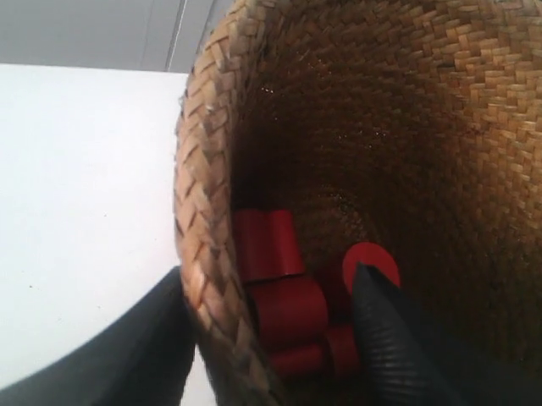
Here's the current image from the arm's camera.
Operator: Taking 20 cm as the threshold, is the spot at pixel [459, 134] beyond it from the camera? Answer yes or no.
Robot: yes
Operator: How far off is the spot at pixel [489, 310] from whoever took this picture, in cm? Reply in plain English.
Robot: From the viewpoint of this photo, the spot at pixel [489, 310] is 28.6 cm away.
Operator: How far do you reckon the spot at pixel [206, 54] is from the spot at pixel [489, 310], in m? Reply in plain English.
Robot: The estimated distance from the spot at pixel [489, 310] to the spot at pixel [206, 54] is 0.261 m.
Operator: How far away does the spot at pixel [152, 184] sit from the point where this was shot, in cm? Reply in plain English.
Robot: The estimated depth of the spot at pixel [152, 184] from the camera is 36.3 cm.
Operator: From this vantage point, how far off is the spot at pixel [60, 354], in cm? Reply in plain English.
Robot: The spot at pixel [60, 354] has a depth from the camera of 28.3 cm.
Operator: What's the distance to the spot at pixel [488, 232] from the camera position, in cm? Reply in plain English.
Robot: The spot at pixel [488, 232] has a depth from the camera of 29.0 cm.
